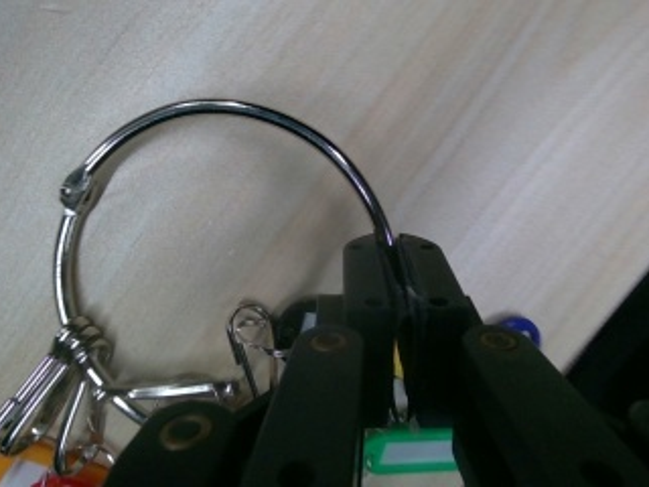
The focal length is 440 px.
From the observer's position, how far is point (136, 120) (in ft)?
0.357

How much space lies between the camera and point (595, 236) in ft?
0.449

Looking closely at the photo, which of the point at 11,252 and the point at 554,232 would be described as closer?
the point at 11,252

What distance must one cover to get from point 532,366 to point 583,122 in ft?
0.309

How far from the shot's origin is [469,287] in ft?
0.444

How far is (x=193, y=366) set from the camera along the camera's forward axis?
13.0cm

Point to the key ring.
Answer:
[222,108]

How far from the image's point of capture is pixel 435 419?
3.24 inches

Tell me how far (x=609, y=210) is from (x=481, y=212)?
0.144 ft

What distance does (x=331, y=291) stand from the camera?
0.402 ft

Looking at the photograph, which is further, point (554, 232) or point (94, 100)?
point (554, 232)

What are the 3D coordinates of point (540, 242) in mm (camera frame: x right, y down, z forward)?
(68, 0, 135)

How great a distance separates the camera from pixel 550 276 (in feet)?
0.455

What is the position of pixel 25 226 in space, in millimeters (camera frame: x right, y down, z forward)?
(-74, -4, 113)

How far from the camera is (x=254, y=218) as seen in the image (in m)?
0.120

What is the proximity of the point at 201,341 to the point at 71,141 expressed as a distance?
2.44 inches

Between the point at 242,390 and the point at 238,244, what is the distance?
0.042 meters
